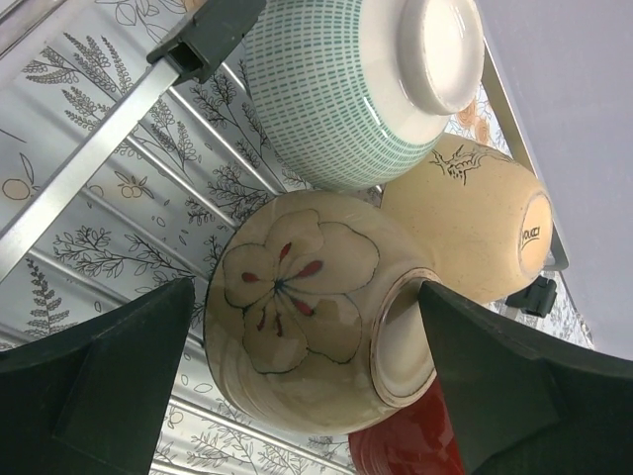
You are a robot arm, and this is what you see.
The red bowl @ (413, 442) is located 111 millimetres from the end effector's fingertips.
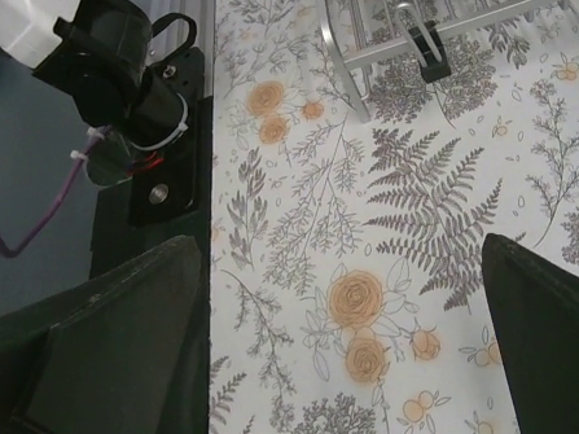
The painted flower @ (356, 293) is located 205 millimetres from the end effector's fingertips.
